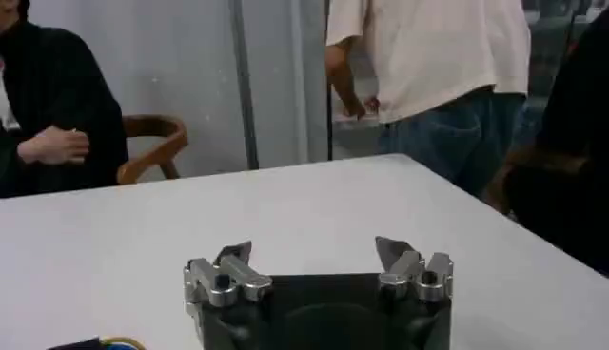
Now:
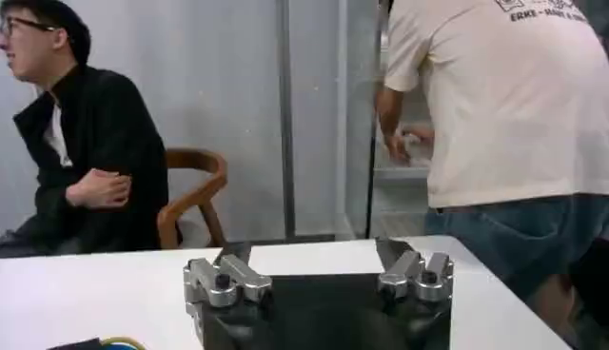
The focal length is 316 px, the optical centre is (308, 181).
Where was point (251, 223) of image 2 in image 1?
hidden
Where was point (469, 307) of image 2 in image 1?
[413, 198]
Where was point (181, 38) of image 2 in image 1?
[126, 0]
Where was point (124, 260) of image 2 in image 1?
[85, 193]
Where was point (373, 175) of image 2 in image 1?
[332, 127]
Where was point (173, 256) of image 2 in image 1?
[136, 187]
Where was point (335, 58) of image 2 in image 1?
[290, 20]
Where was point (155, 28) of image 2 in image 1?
out of view
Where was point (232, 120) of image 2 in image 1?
[189, 87]
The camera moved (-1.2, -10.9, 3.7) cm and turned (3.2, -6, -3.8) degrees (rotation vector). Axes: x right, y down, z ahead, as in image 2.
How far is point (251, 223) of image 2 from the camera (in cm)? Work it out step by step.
Match in image 1: hidden, so can't triangulate
Depth by eye ~ 194.8 cm
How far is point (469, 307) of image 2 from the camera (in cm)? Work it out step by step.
Match in image 1: (413, 198)
Lens distortion: small
Without the rotation = (413, 198) rotated by (-3.2, 6, 3.8) degrees = (450, 225)
Shift in y = 225 - 307 = -82 px
Pixels from centre = 225 - 181 = 44 px
Depth = (focal length * move down - pixels from centre * move ahead) / shift = (316 * (-10.9) - 44 * 3.7) / (-82) = (-3444.4 - 162.8) / (-82) = -3607.2 / (-82) = 44.0 cm
